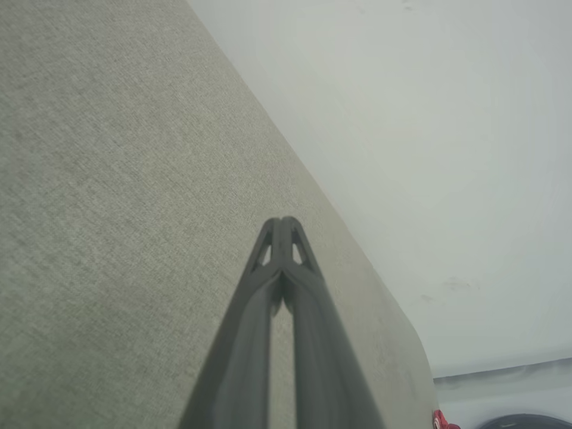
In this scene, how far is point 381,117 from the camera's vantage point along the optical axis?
1.912 feet

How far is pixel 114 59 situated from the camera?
0.674 feet

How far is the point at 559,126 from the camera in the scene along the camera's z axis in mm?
528

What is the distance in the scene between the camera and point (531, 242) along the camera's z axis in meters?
0.700

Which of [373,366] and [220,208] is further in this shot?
[373,366]

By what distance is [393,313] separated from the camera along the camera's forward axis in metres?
0.501

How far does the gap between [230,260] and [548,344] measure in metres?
1.246

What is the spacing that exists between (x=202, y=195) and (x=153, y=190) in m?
0.042

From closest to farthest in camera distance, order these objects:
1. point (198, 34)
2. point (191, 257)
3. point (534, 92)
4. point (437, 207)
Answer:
point (191, 257) → point (198, 34) → point (534, 92) → point (437, 207)

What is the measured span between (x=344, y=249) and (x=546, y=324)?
3.023 feet

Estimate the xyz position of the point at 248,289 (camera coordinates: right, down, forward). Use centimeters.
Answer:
(-0.9, 1.9, 7.5)

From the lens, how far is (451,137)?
58.3cm

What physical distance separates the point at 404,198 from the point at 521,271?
41.9cm

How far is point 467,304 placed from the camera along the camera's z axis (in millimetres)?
875

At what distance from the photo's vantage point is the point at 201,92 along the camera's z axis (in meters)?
0.280

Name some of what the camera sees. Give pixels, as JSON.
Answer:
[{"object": "dark round door", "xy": [528, 419]}]

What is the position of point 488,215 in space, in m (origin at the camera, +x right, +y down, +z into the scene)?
(0.492, 0.004, 0.677)

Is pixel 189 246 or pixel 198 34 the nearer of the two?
pixel 189 246
